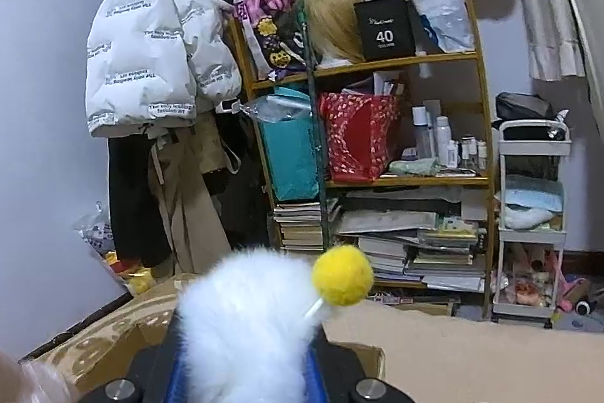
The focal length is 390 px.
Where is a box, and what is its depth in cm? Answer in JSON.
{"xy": [383, 20], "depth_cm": 86.6}
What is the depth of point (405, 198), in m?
1.06
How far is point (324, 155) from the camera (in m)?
1.07
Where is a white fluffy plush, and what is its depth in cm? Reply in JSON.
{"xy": [247, 331], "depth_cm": 9.8}
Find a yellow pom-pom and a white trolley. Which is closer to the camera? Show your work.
Yellow pom-pom: pixel (341, 275), depth ≈ 9.6 cm
White trolley: pixel (557, 147), depth ≈ 67.0 cm
Compare the depths: 9.6 < 67.0
Answer: yellow pom-pom
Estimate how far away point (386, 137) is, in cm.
101.2
